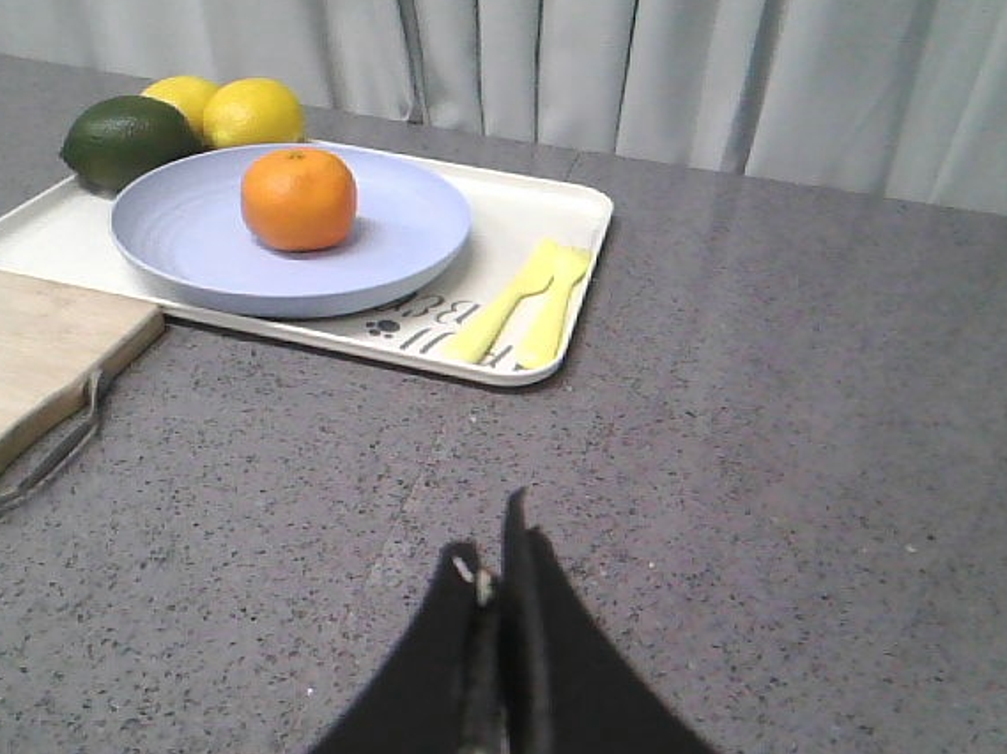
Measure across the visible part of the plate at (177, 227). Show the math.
Actual span ≈ 21.8 cm
Opposite edges: (114, 240), (469, 222)
Apparent span = √((469 - 114)² + (240 - 222)²) = 355 px
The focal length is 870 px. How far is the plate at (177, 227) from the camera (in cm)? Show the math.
Depth = focal length × actual span / apparent span = 870 × 21.8 / 355 = 53.4 cm
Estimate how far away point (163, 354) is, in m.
0.48
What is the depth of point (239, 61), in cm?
81.5
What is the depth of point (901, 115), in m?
0.69
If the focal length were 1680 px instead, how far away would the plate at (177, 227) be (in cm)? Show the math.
Depth = focal length × actual span / apparent span = 1680 × 21.8 / 355 = 103.2 cm
